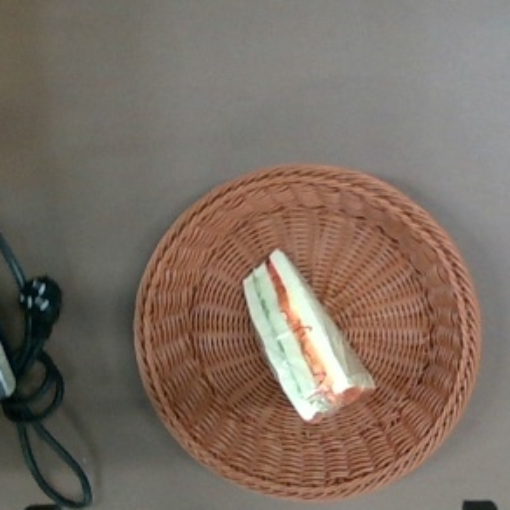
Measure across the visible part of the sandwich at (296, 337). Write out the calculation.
Physical size: about 5.9 cm
Opposite edges: (266, 358), (329, 316)
Apparent size = sqrt((329 - 266)^2 + (358 - 316)^2) = 76 px
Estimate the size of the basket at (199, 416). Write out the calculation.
Physical size: about 29.2 cm
Opposite edges: (133, 333), (479, 333)
Apparent size = 479 - 133 = 346 px
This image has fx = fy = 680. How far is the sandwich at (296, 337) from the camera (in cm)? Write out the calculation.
Distance from the camera = focal length * physical size / apparent size = 680 * 5.9 / 76 = 52.8 cm
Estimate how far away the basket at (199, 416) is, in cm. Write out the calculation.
Distance from the camera = focal length * physical size / apparent size = 680 * 29.2 / 346 = 57.4 cm
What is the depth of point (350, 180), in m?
0.547
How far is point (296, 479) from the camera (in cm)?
60.9
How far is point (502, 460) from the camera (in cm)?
64.5
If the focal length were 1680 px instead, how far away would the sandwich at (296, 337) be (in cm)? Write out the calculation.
Distance from the camera = focal length * physical size / apparent size = 1680 * 5.9 / 76 = 130.4 cm
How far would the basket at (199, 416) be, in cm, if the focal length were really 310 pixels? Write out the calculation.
Distance from the camera = focal length * physical size / apparent size = 310 * 29.2 / 346 = 26.2 cm
